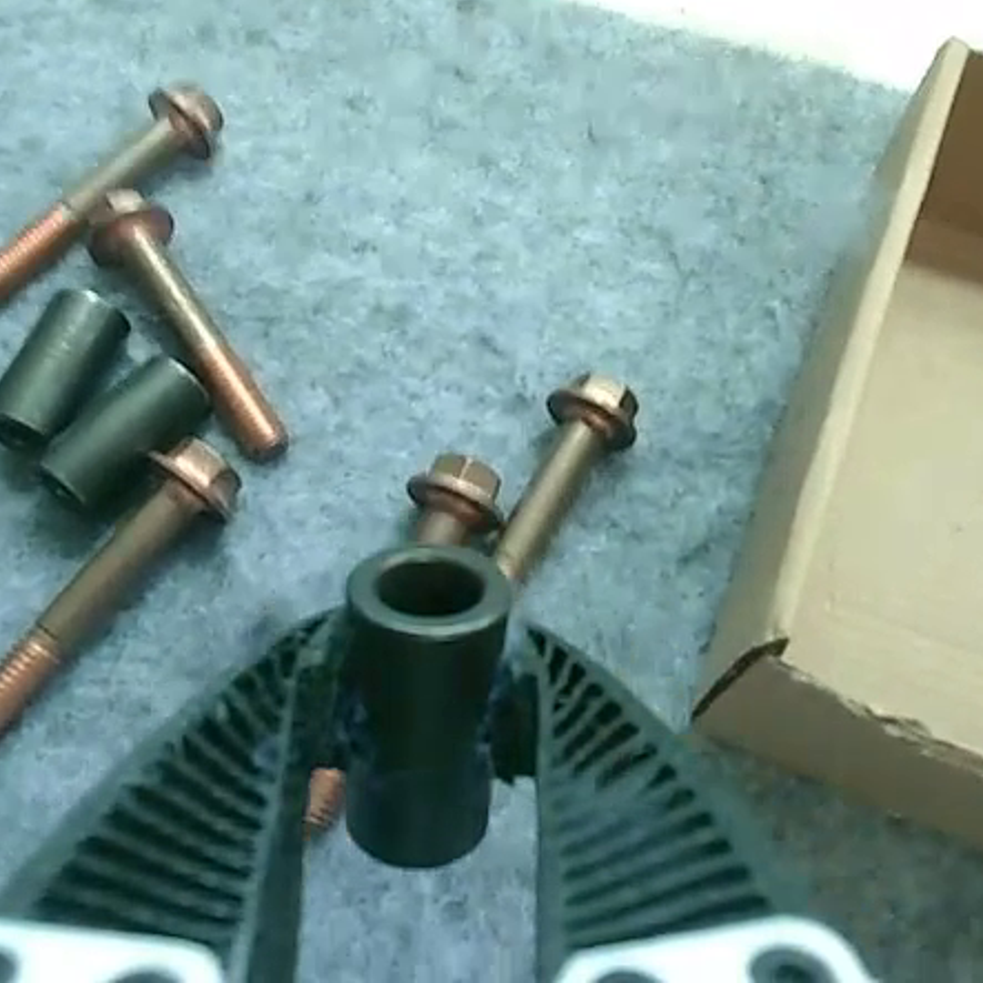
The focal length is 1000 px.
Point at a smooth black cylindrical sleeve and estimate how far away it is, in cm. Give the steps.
Location: (69, 349)
Edge pixels: (7, 444), (103, 300)
Size in pixels = √((103 − 7)² + (444 − 300)²) = 173 px
Actual size ≈ 3.6 cm
Distance = focal length × actual size ÷ size in pixels = 1000 × 3.6 ÷ 173 = 20.8 cm
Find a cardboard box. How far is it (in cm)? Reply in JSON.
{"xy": [937, 644], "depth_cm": 19.8}
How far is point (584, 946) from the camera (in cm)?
7.8
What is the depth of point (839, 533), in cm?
21.0
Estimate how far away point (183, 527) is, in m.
0.200
